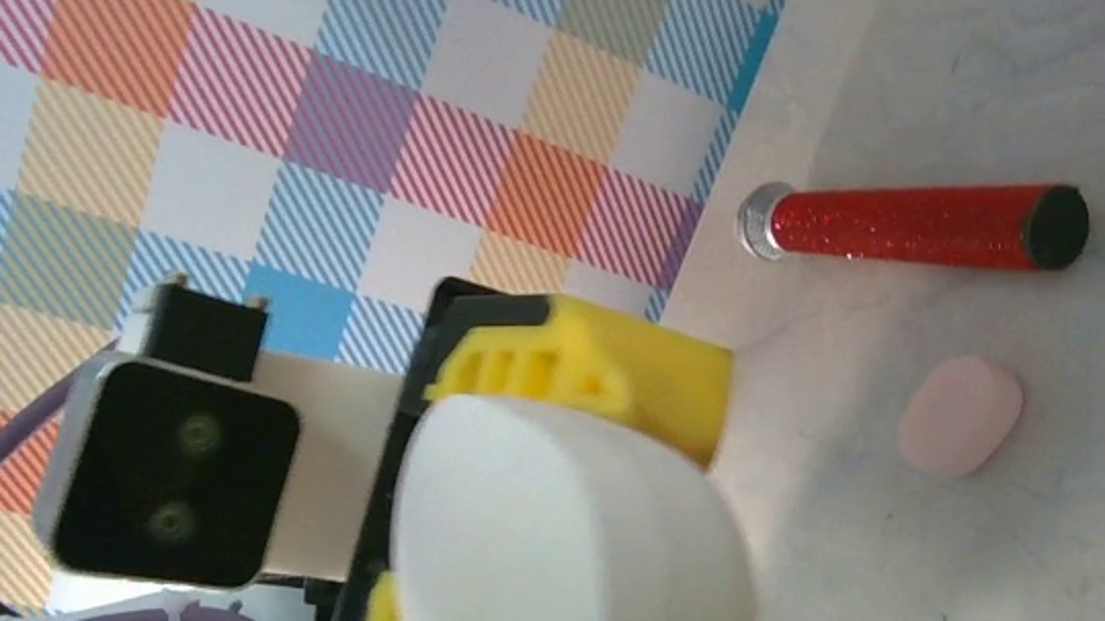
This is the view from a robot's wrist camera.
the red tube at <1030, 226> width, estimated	37 millimetres
